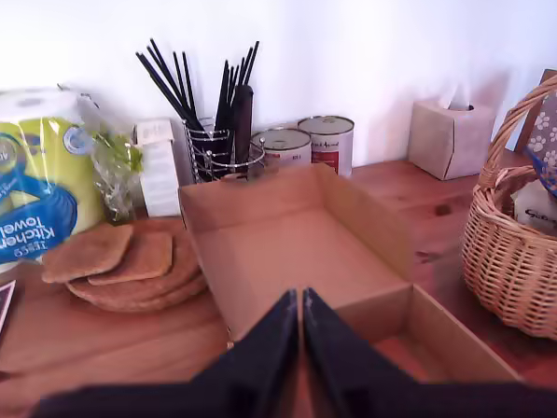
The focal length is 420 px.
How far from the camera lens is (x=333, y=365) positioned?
0.086 meters

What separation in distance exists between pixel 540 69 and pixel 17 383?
1086 millimetres

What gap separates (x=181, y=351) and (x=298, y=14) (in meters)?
0.536

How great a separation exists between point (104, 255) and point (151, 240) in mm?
67

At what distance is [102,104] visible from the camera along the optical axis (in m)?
0.642

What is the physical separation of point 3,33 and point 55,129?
163 mm

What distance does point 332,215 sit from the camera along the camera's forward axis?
557 millimetres

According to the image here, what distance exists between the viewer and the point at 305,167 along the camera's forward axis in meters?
0.583

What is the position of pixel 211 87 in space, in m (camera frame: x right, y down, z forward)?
(-0.109, -0.197, 0.686)

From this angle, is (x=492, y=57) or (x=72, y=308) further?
(x=492, y=57)

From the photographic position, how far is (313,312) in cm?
11.3

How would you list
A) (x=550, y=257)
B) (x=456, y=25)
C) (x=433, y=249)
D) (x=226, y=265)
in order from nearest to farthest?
(x=550, y=257) < (x=226, y=265) < (x=433, y=249) < (x=456, y=25)

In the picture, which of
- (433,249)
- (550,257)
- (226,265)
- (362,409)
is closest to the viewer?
(362,409)

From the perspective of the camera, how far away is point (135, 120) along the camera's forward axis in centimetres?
67.0

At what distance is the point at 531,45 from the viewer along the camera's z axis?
883mm

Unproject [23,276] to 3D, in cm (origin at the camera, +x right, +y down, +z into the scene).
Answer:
(-34.6, 9.2, 58.2)

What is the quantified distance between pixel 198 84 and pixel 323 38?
22.6cm

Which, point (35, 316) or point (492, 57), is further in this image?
point (492, 57)

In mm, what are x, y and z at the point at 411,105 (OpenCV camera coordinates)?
(268, -207, 845)

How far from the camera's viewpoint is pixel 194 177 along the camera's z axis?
2.242 ft

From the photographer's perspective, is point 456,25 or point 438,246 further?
point 456,25

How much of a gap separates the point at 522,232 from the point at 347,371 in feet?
1.203

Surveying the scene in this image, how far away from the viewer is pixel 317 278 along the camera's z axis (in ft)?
1.466
